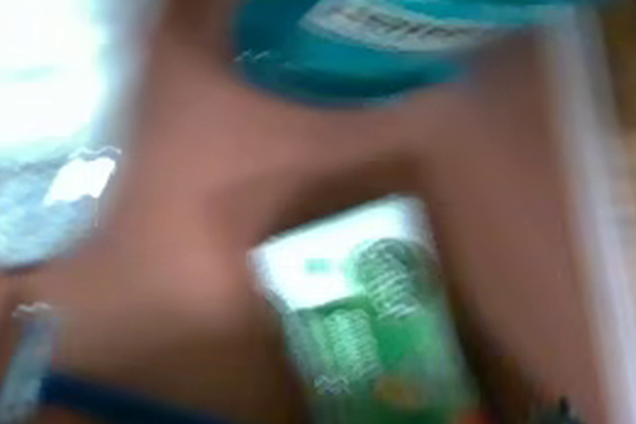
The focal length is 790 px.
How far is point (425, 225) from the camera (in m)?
0.303
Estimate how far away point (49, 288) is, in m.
0.265
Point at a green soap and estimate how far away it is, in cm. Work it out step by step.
Position in the image: (347, 271)
Endpoints: (300, 374), (452, 321)
Apparent size = √((452 − 300)² + (374 − 321)²) = 161 px
Actual size ≈ 5.5 cm
Depth = focal length × actual size / apparent size = 790 × 5.5 / 161 = 27.0 cm
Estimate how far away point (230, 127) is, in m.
0.290
